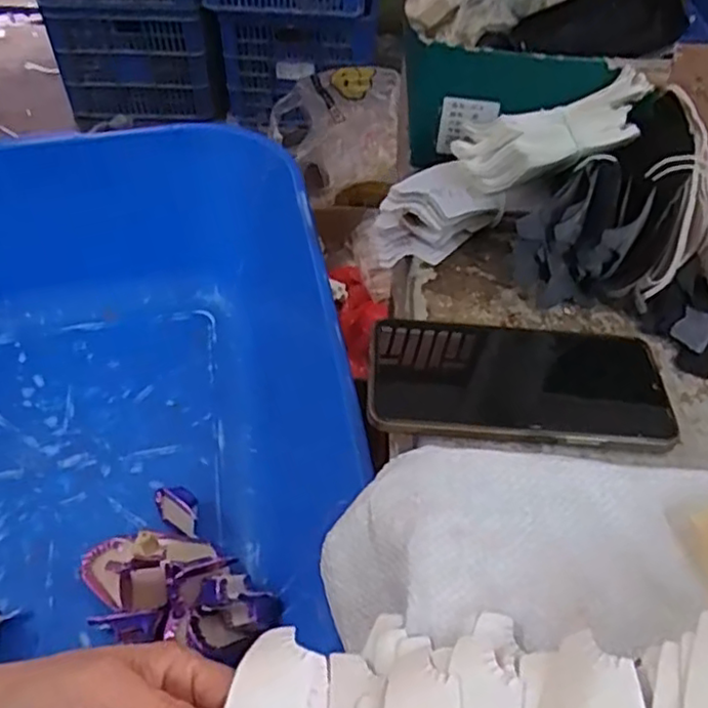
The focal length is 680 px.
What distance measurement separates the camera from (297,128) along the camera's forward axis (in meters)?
1.347

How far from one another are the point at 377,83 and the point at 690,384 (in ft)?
2.892

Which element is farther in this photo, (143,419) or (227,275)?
(227,275)

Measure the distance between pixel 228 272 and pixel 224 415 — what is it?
17.5 cm

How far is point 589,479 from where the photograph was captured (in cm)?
34.0

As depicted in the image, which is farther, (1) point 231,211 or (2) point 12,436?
(1) point 231,211

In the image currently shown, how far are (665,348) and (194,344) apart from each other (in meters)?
0.486

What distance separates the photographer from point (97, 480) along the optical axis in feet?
2.042

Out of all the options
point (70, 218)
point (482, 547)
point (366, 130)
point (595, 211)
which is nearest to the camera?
point (482, 547)

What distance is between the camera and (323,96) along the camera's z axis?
1.225 metres

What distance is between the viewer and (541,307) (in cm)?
42.7

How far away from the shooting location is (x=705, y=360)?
0.404m

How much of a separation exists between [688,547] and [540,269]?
0.595ft

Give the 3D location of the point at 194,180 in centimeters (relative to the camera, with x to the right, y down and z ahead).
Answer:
(-17.0, -18.4, 71.8)

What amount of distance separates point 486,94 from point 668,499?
30.8cm

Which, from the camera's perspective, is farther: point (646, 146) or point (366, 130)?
point (366, 130)

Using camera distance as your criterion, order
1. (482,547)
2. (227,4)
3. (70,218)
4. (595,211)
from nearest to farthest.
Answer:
(482,547), (595,211), (70,218), (227,4)

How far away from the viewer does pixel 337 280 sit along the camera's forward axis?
43.84 inches

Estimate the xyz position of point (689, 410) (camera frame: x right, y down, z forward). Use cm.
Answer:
(18.9, 3.2, 38.4)

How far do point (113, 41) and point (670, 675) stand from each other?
2042 millimetres

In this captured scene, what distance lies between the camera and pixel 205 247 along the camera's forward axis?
0.754 metres

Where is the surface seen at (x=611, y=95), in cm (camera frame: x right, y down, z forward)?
(16.8, -16.8, 44.3)

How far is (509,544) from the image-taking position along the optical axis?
31.5cm
